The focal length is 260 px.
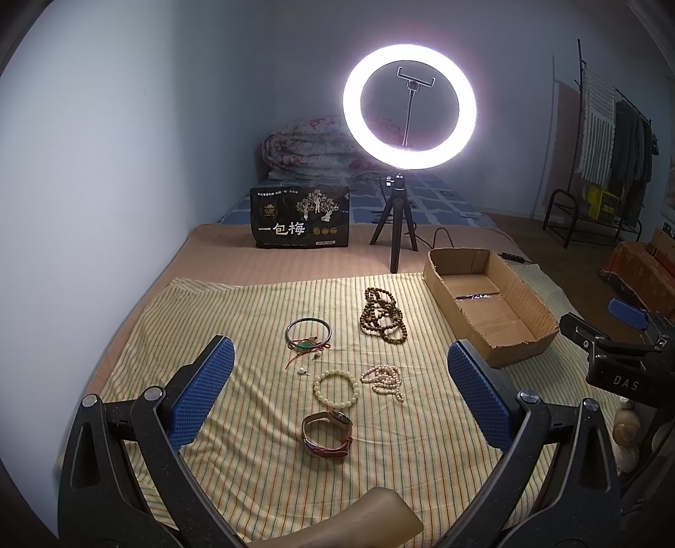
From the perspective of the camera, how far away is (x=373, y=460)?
0.23 metres

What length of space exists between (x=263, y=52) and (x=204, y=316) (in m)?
1.44

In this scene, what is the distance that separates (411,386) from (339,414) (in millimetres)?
109

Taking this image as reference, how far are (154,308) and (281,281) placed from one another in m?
0.27

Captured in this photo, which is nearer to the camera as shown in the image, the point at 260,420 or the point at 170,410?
the point at 170,410

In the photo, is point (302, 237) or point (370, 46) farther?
point (370, 46)

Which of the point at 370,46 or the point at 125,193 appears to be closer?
the point at 125,193

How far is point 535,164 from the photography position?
156.8cm

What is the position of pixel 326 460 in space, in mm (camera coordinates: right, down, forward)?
(-13, 213, 228)

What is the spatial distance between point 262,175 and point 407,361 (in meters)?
1.21

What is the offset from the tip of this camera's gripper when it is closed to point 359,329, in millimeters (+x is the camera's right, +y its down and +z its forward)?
(34, 65, 270)

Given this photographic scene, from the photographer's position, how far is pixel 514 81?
4.042 ft

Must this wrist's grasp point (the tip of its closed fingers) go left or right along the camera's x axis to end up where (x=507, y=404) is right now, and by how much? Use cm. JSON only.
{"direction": "right", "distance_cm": 5.3}

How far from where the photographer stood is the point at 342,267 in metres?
0.56

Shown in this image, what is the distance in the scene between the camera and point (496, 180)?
5.564 ft

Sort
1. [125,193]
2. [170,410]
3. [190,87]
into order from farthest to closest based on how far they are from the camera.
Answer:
[190,87] > [125,193] > [170,410]

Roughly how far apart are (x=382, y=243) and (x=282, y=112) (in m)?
1.26

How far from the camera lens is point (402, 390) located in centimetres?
30.6

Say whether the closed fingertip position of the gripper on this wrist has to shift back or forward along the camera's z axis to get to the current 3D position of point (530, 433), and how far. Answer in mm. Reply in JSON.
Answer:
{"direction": "back", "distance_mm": 86}

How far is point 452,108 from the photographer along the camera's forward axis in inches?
15.28

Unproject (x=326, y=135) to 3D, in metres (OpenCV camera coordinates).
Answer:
(-0.057, -0.622, 1.125)

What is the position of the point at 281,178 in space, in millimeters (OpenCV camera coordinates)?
(-285, -436, 1230)

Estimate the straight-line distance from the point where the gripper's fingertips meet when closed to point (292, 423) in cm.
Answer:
21.4

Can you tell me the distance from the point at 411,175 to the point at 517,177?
1.08 meters

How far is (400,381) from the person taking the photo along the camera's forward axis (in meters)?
0.32

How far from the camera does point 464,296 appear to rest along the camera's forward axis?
456 millimetres

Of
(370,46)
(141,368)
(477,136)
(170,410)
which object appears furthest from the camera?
(477,136)
